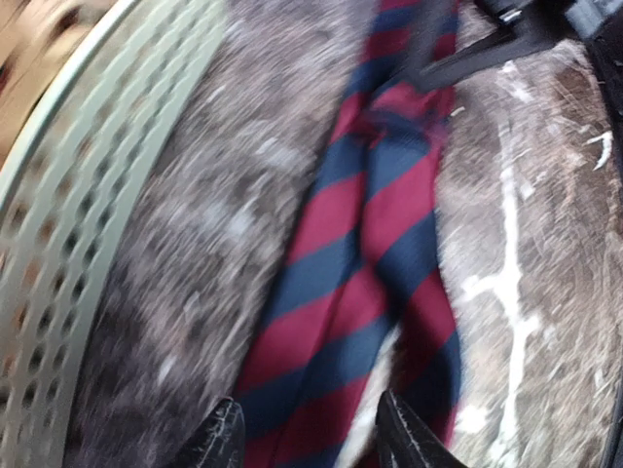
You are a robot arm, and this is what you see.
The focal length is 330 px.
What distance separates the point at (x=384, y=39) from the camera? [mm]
179 mm or so.
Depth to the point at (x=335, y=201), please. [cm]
Around 14.1 cm.
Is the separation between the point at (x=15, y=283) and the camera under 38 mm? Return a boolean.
false
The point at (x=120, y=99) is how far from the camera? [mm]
101 mm from the camera.
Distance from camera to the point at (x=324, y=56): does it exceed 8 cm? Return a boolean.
true
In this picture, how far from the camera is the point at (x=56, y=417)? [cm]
Somewhere near 9.9 cm.
